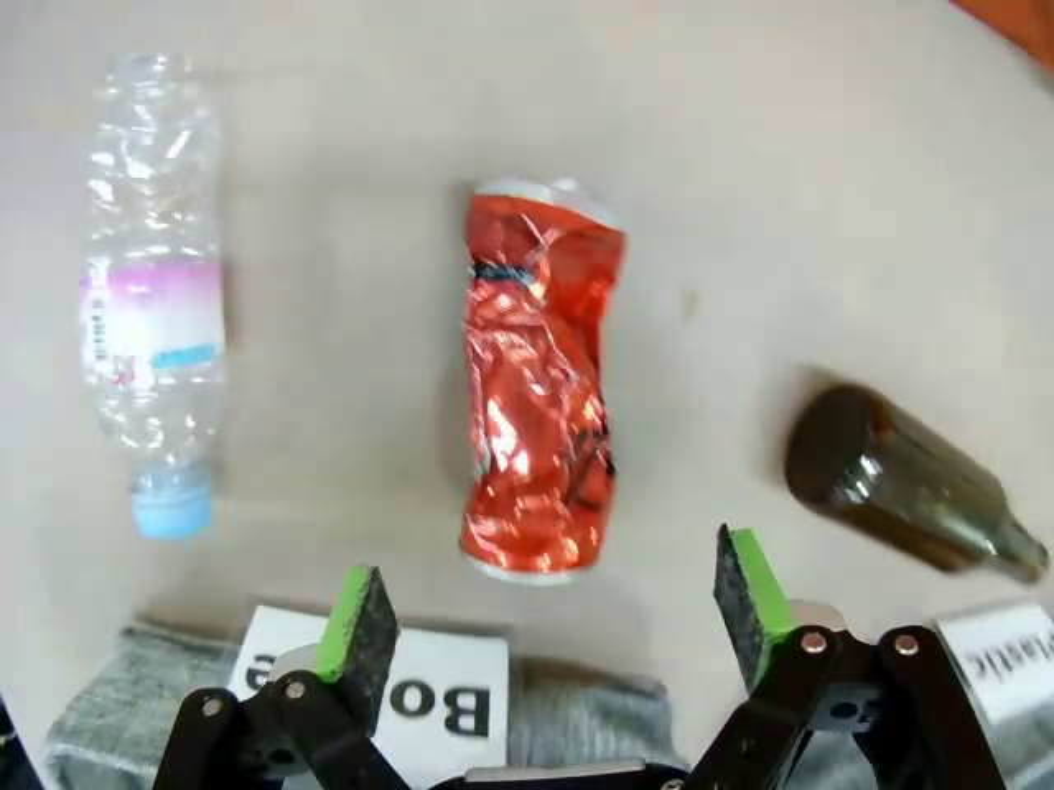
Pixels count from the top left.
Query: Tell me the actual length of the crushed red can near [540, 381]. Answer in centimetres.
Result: approximately 12.3 cm
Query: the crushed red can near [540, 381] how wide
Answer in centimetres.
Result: approximately 4.2 cm
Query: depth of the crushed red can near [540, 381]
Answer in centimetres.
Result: approximately 18.6 cm
